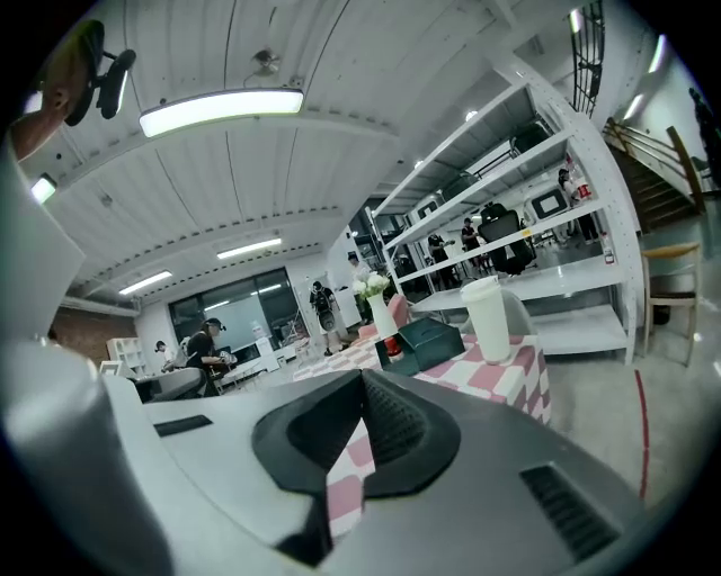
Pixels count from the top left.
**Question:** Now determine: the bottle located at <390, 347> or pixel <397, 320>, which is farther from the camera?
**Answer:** pixel <397, 320>

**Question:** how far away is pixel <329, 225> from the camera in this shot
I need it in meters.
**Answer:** 4.26 m

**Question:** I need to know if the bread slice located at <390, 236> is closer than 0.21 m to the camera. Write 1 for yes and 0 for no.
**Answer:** This image doesn't seem to have a bread slice in it.

